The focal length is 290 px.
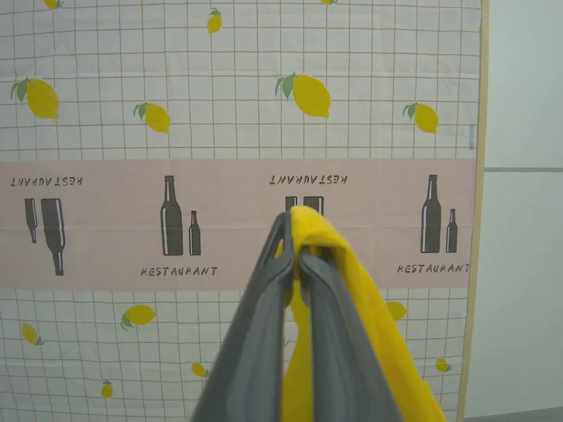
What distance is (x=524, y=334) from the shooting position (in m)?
0.875

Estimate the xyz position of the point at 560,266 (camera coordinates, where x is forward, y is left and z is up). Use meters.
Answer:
(0.849, -0.859, -0.172)

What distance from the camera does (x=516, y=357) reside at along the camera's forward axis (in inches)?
34.82

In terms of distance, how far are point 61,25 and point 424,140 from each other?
81.4 cm

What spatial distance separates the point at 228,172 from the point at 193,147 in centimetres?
9.1

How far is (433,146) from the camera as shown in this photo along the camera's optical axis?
625 mm

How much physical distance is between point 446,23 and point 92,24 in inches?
29.53

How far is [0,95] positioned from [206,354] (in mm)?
737

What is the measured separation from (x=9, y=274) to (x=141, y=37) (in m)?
0.617

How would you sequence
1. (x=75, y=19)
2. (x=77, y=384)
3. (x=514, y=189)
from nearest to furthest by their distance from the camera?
(x=75, y=19)
(x=77, y=384)
(x=514, y=189)

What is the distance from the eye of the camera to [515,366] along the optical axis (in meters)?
0.888

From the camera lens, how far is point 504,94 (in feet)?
2.525

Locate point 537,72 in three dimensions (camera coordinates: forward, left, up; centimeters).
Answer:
(76.1, -72.2, 39.1)

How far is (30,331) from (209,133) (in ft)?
2.087

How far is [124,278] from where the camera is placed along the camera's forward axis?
0.659m

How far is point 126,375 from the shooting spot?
0.692 metres

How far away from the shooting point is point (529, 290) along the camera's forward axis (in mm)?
856

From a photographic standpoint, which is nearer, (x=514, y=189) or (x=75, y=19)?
(x=75, y=19)

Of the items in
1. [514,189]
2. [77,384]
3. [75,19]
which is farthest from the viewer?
[514,189]

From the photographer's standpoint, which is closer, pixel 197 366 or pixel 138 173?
pixel 138 173

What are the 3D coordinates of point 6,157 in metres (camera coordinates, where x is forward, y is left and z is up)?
(0.616, 0.606, 0.118)

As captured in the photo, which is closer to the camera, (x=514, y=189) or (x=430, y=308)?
(x=430, y=308)

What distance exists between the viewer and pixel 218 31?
58.6 centimetres
